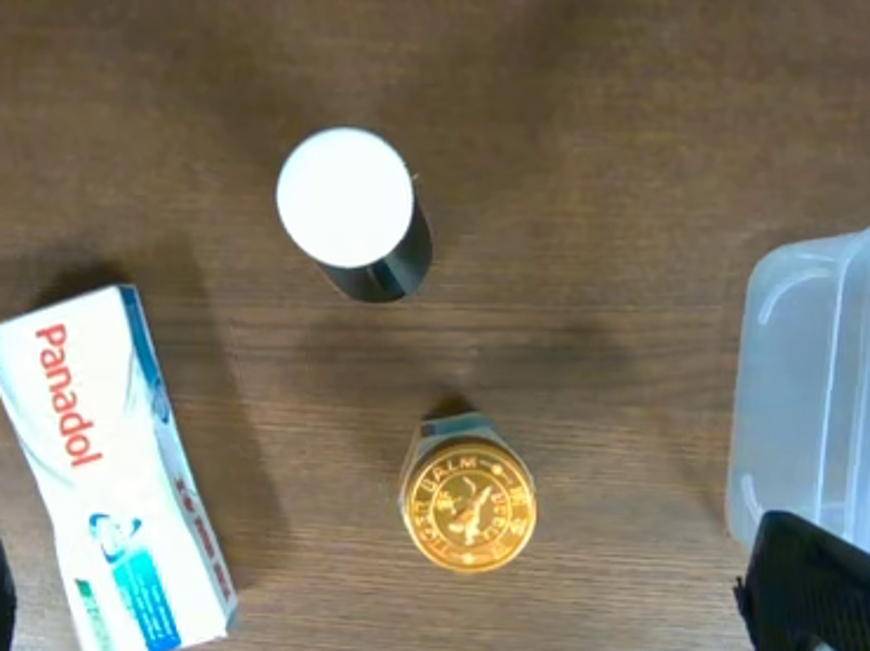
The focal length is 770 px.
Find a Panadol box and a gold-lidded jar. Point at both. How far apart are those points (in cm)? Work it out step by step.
Panadol box: pixel (102, 480), depth ≈ 24.7 cm
Gold-lidded jar: pixel (469, 504), depth ≈ 22.5 cm
Offset in the image plane ≈ 11.6 cm
Depth offset = 24.7 − 22.5 = 2.2 cm
Distance = √(offset in the image plane² + depth offset²) = √(11.6² + 2.2²) = 11.8 cm
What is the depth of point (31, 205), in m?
0.282
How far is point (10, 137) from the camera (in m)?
0.282
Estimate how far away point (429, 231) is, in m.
0.276
